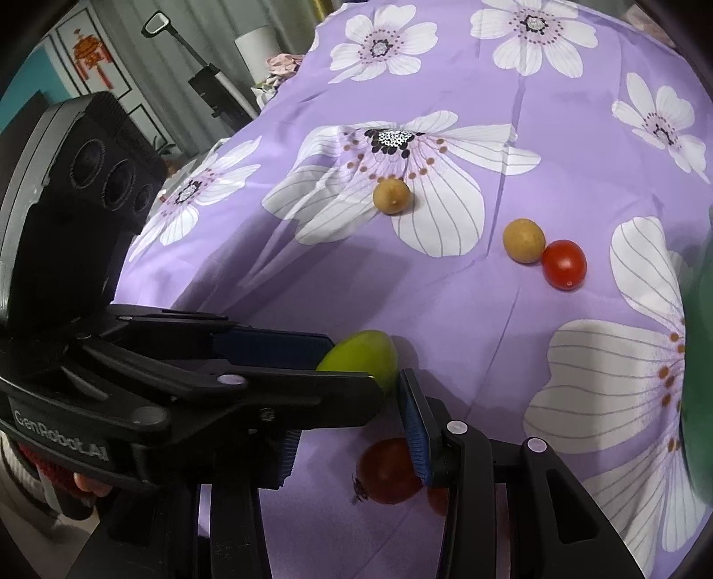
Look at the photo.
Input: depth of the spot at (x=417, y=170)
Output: The spot at (x=417, y=170) sits about 7.6 in away.
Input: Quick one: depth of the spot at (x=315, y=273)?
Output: That's 7.0 in.
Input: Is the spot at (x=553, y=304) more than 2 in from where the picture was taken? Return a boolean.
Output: True
